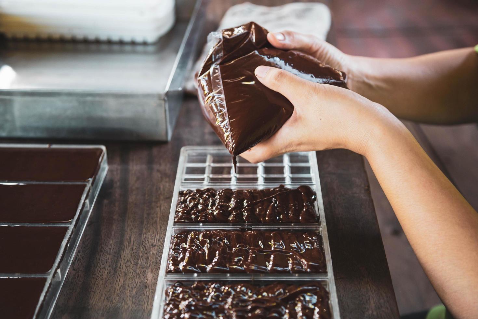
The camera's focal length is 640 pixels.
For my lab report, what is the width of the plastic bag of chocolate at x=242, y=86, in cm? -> Around 10.4 cm
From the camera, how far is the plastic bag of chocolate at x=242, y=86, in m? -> Around 0.559 m
